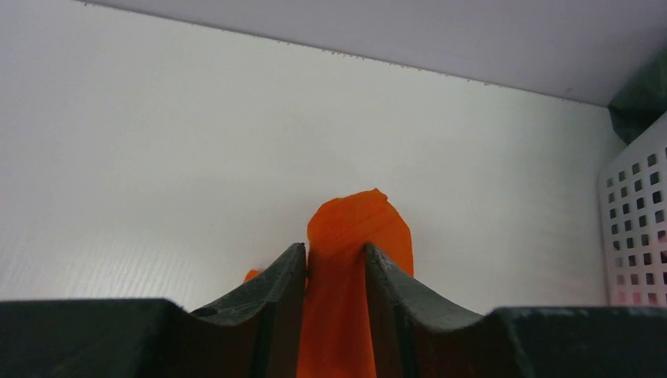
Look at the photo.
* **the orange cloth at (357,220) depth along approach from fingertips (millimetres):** 13
